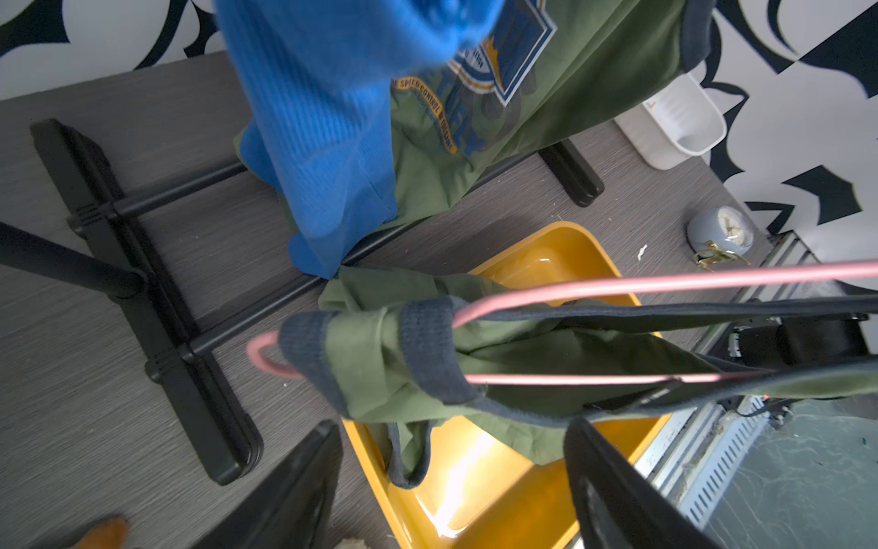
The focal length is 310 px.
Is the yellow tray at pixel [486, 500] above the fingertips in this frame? No
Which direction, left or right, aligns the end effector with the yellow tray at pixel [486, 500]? Right
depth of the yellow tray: Approx. 33.8 centimetres
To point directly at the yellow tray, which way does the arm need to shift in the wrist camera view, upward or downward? Down
